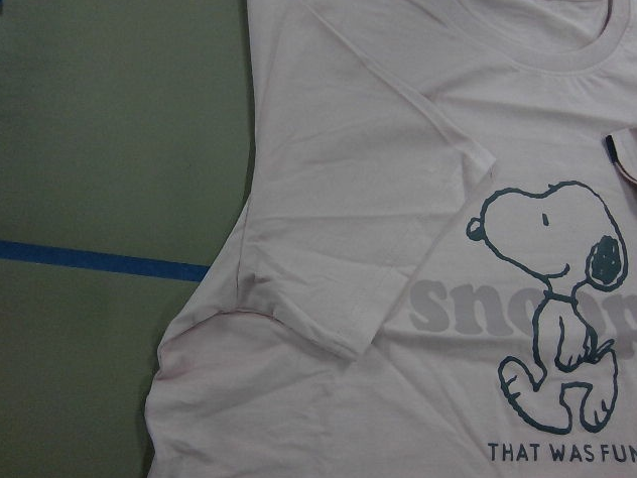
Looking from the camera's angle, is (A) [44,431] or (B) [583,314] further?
(B) [583,314]

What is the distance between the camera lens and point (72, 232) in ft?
0.886

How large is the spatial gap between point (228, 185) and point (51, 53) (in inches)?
5.34

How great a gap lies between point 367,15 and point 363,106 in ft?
0.237

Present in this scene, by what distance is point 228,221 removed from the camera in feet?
0.946

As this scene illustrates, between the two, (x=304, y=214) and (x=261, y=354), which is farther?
(x=304, y=214)

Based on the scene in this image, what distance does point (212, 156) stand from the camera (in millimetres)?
295

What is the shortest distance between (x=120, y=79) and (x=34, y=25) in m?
0.062

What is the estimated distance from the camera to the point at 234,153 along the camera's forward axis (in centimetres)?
29.8

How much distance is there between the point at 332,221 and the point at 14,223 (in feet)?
0.603

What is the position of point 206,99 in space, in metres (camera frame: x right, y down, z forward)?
(-0.072, -0.090, 0.302)

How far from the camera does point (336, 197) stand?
0.302 m

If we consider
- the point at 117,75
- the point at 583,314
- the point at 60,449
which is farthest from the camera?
the point at 583,314

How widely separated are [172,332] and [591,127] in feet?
1.084

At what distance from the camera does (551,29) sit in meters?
0.367

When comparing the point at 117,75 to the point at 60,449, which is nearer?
the point at 60,449

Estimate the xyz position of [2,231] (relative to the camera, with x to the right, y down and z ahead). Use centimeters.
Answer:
(-17.8, -0.4, 26.3)

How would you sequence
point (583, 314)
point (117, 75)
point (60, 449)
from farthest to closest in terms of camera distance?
point (583, 314)
point (117, 75)
point (60, 449)

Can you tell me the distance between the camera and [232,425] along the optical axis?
0.260m

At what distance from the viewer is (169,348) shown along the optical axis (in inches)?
10.31

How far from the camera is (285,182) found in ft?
0.978

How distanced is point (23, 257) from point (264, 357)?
14.6cm

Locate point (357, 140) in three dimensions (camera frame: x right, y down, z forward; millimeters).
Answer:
(26, -66, 315)
